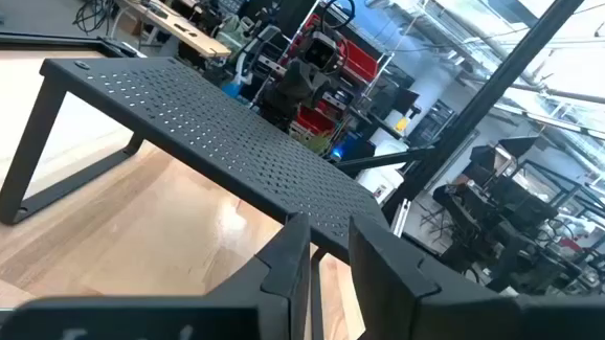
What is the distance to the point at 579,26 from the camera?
336.2 cm

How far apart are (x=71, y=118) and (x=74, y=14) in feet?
11.354

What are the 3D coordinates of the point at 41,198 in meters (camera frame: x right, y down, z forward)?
(-0.233, 0.025, 0.297)

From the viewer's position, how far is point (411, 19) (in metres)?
3.934

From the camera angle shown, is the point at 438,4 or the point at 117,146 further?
the point at 438,4

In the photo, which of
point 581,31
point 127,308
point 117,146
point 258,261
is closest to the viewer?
point 127,308

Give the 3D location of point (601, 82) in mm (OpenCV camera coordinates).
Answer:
(3045, -896, 3450)

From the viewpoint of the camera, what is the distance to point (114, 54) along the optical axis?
2.222 feet

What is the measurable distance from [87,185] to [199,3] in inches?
114.42

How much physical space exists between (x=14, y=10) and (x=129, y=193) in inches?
116.38

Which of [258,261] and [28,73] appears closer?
[258,261]

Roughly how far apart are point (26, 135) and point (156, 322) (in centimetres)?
26.9

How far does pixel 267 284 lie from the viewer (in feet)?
0.203

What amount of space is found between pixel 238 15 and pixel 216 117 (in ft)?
9.859

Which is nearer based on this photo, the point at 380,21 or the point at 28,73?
the point at 28,73

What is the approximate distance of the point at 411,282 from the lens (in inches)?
2.50

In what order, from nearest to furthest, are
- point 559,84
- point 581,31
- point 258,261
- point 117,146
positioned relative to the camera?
point 258,261 < point 117,146 < point 581,31 < point 559,84

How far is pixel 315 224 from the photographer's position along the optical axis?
0.260 metres

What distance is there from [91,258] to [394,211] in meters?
0.671

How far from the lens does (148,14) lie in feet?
6.256

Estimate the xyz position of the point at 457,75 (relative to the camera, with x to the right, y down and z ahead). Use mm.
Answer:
(1810, -1098, 3953)

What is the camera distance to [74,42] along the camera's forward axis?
0.602 meters

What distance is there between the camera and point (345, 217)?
1.044ft
